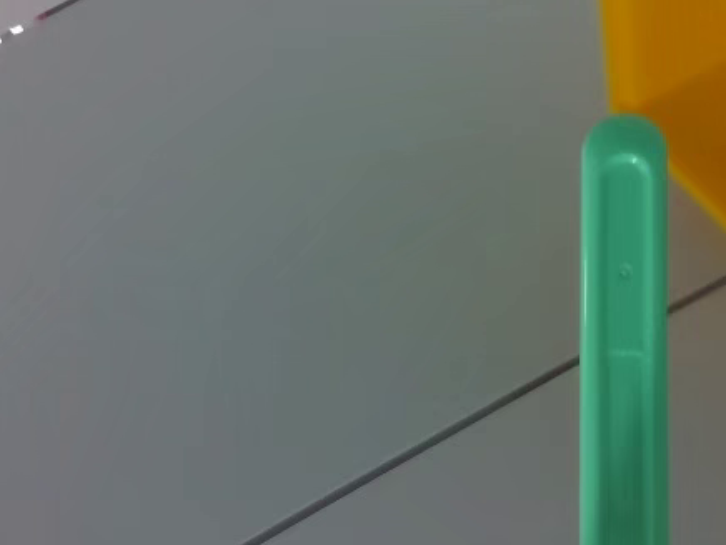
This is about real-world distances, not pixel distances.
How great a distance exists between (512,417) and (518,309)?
0.053m

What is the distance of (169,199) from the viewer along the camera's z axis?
55.3 cm

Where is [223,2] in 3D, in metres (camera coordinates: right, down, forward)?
(-0.087, -0.170, 0.640)

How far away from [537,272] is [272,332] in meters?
0.127

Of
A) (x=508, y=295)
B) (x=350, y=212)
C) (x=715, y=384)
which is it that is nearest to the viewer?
(x=715, y=384)

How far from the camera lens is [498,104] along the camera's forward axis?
52.5 centimetres

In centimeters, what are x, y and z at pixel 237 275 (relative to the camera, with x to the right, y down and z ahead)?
(-6.3, 0.2, 50.8)

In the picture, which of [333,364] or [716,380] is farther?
[333,364]

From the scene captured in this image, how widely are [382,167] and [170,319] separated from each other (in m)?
0.132

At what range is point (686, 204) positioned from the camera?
458mm

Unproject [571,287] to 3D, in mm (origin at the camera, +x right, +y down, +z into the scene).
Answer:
(93, 7, 449)

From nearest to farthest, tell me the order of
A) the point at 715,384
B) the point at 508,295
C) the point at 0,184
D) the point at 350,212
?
the point at 715,384, the point at 508,295, the point at 350,212, the point at 0,184

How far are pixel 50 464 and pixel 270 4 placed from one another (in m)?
0.309

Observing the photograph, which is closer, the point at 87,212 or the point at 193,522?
the point at 193,522

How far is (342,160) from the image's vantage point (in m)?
0.533

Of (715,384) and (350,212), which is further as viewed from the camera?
(350,212)

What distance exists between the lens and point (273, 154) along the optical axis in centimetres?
55.0

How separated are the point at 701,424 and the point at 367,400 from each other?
139 millimetres

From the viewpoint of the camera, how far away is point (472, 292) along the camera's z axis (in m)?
0.462

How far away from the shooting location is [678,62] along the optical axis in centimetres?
43.4

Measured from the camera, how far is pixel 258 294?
497mm

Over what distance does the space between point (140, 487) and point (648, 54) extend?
289 millimetres

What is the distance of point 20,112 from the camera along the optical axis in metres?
0.632
